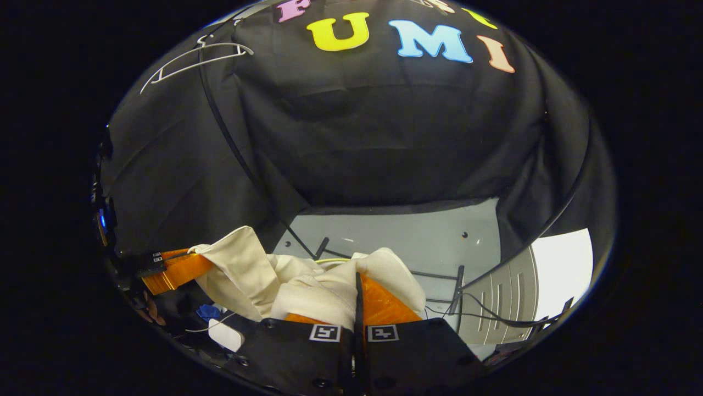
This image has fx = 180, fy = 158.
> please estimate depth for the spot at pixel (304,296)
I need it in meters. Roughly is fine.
Somewhere near 0.10 meters.
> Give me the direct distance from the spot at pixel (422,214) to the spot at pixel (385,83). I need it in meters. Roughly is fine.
~0.96 meters
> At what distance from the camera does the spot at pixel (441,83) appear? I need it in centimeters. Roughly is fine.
Approximately 52 centimeters.
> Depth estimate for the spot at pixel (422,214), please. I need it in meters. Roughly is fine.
Roughly 1.17 meters.
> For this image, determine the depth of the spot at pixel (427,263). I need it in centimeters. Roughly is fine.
It's roughly 91 centimeters from the lens.
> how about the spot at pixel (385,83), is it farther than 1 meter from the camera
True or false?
false
